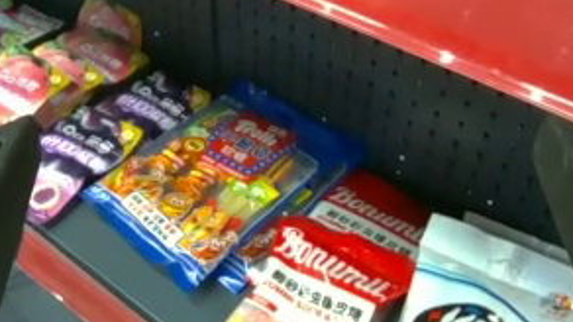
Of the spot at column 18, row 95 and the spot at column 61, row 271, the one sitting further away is the spot at column 18, row 95.
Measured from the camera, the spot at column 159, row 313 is 56.1 cm away.
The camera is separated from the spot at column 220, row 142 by 66.8 cm.
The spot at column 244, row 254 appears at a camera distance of 58.5 cm.
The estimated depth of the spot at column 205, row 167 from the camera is 64.1 cm.
